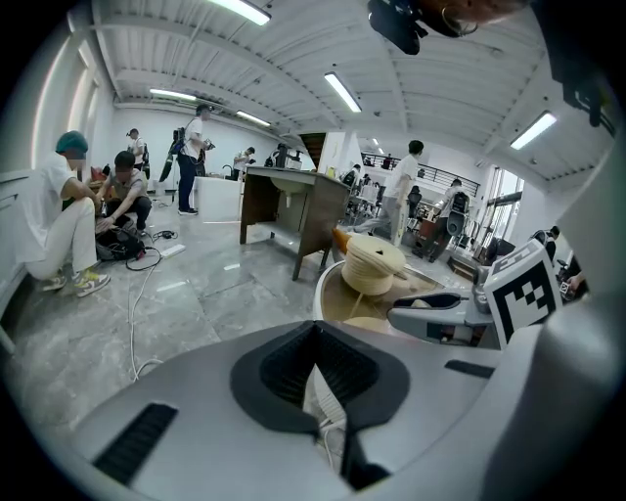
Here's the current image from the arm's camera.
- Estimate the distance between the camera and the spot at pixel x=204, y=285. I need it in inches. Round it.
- Approximately 31 in.
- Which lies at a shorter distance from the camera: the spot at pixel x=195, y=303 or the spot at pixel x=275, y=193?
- The spot at pixel x=195, y=303 is the nearer one.
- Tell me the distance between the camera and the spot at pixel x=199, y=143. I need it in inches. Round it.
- Maybe 60 in.
